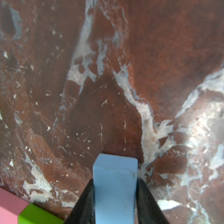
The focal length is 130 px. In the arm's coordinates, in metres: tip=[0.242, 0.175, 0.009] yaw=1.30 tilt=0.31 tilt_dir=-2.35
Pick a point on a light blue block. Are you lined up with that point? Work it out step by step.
Light blue block: pixel (114, 186)
Spot straight below the gripper: (115, 184)
Offset right in the picture ≈ 0.001 m
Offset up in the picture ≈ 0.010 m
Picture right, in the arm's axes = (cos(yaw), sin(yaw)) = (cos(1.30), sin(1.30)) = (0.267, 0.964)
Picture up, in the arm's axes = (-sin(yaw), cos(yaw)) = (-0.964, 0.267)
Move = offset right * picture right + offset up * picture up = 0.001 * (0.267, 0.964) + 0.010 * (-0.964, 0.267) = (-0.009, 0.004) m
New position = tip + move = (0.242, 0.175) + (-0.009, 0.004) = (0.233, 0.179) m
Length of the move = sqrt((-0.009)^2 + 0.004^2) = 0.010 m
Lined up (within 0.02 m)? 0.010 < 0.02, so yes
